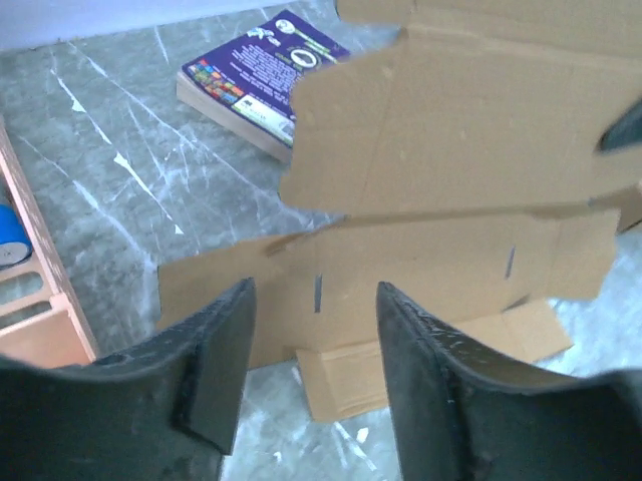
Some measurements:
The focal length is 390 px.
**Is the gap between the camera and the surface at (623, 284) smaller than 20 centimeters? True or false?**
false

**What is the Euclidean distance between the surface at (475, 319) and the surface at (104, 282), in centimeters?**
29.1 centimeters

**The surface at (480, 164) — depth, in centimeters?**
20.9 centimeters

